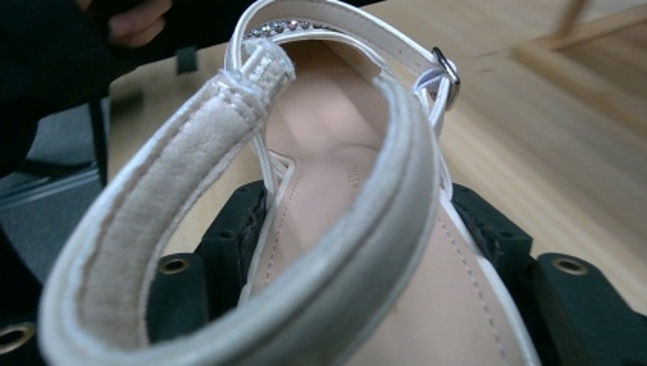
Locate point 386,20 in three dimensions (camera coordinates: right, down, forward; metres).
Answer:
(0.067, -0.168, 0.340)

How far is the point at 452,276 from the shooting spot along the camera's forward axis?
0.075m

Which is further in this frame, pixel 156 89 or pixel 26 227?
pixel 26 227

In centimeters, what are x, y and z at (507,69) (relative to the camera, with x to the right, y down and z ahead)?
(15.0, -9.3, 26.6)

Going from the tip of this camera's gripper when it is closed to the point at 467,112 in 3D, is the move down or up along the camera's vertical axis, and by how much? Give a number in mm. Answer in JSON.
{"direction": "up", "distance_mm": 60}

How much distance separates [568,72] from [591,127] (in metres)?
0.052

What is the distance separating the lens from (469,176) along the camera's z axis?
7.78 inches

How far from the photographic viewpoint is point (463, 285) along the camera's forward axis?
7.3cm

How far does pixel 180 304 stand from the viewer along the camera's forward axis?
6.0 centimetres

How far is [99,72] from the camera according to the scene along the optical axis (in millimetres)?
210

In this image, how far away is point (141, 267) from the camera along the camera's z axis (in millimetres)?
62

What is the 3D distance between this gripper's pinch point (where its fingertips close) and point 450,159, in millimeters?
122

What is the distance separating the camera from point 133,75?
1.006ft

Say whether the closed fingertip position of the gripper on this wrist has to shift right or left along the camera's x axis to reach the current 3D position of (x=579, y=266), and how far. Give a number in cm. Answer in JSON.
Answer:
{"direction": "right", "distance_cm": 4.3}

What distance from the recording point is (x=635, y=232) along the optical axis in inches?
6.49

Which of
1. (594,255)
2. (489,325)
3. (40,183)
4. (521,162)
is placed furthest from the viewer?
(40,183)

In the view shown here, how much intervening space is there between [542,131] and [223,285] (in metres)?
0.228

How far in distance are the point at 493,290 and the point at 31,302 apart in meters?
0.394

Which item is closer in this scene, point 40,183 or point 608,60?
point 608,60

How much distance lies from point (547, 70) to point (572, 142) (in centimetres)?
7.6

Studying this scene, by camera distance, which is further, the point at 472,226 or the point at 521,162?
the point at 521,162

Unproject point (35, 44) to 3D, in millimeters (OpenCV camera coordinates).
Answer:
(-164, -80, 189)

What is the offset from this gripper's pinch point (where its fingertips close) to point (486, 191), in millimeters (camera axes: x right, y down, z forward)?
(85, -4, 77)

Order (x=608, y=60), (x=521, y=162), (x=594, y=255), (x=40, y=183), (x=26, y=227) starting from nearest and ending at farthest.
(x=594, y=255), (x=521, y=162), (x=608, y=60), (x=26, y=227), (x=40, y=183)

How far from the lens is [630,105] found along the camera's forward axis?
8.40 inches

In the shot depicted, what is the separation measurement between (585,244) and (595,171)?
0.055 meters
